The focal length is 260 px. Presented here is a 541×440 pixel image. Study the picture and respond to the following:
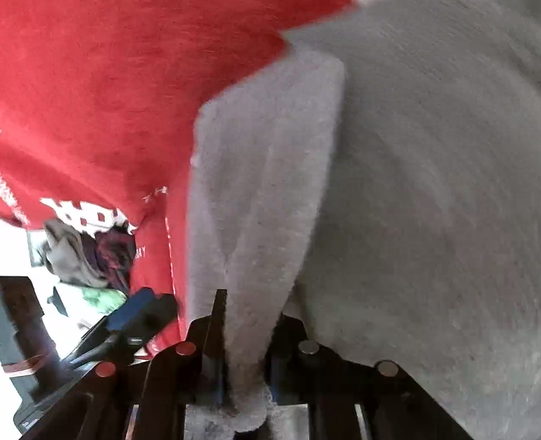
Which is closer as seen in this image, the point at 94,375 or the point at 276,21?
the point at 94,375

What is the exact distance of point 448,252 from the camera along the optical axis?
0.109 meters

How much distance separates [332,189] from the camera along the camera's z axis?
0.158m

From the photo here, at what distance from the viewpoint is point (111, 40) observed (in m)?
0.118

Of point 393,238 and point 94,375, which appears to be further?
point 393,238

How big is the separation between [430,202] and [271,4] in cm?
14.5

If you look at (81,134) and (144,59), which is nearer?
(144,59)

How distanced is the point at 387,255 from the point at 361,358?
60 mm

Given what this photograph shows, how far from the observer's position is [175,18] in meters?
0.116

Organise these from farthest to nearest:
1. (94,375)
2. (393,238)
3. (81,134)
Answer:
(81,134) > (393,238) > (94,375)

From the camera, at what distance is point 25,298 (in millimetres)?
112

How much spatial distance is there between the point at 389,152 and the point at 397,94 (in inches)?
1.34

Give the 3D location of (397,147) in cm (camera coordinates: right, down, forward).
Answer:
(7.0, -4.0, 12.9)

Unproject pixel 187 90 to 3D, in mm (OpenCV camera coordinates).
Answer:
(-66, -108, 191)

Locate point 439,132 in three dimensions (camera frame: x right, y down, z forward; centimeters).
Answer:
(9.0, -4.6, 11.3)

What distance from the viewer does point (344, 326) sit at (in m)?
0.141

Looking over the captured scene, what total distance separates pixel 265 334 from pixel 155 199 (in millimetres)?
380

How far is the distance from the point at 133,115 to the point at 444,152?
0.239m

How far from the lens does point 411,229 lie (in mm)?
125

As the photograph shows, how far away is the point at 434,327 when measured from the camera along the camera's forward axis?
106 millimetres

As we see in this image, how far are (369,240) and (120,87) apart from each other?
20.6 cm

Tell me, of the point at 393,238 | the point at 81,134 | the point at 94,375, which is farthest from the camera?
the point at 81,134

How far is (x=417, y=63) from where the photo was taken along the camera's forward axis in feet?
0.359
